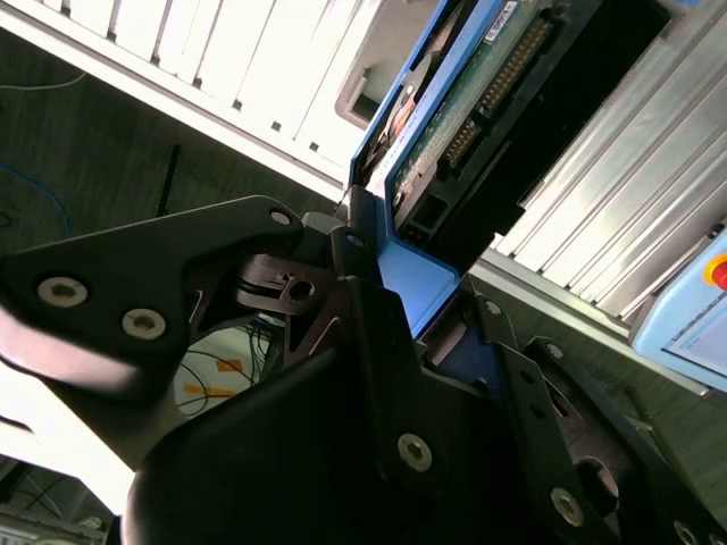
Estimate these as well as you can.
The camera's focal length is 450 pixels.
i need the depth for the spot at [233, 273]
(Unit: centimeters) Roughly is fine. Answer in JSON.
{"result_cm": 10}
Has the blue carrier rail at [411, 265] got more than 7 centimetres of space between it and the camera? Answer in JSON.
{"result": true}
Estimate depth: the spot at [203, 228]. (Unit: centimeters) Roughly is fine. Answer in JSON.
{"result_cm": 9}
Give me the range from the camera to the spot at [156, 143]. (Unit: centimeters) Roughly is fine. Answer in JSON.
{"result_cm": 127}
